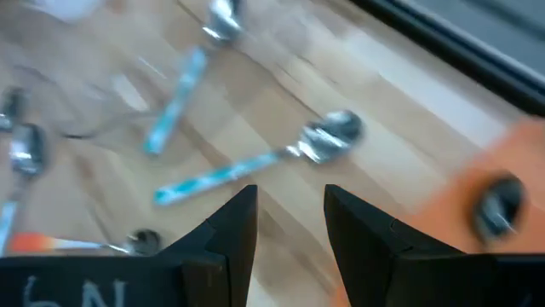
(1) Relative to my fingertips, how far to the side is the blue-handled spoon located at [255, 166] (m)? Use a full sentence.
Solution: To be in line with the blue-handled spoon located at [255, 166], the fingertips should slide 0.026 m left.
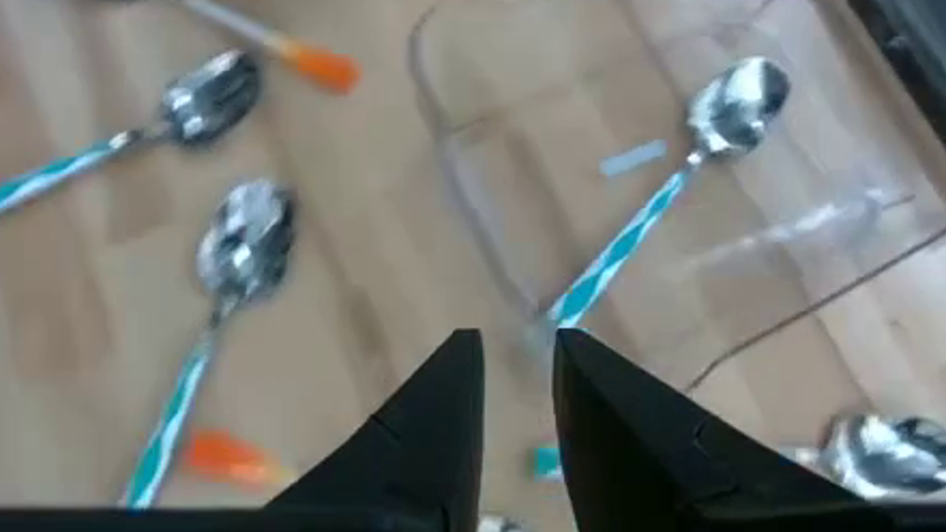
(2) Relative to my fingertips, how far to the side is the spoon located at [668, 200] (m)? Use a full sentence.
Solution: To be in line with the spoon located at [668, 200], the fingertips should slide 0.092 m right.
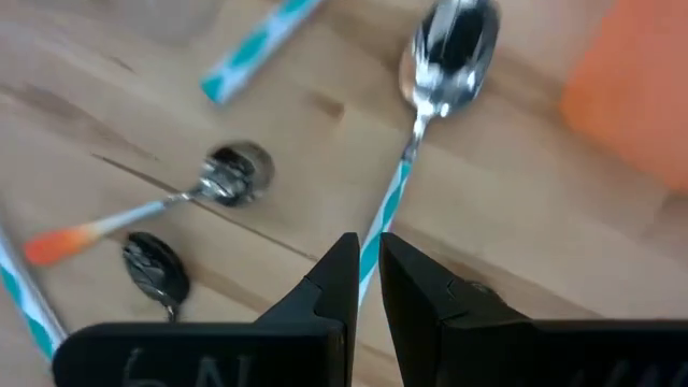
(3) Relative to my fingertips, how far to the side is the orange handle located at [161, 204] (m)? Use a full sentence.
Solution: To be in line with the orange handle located at [161, 204], the fingertips should slide 0.116 m left.
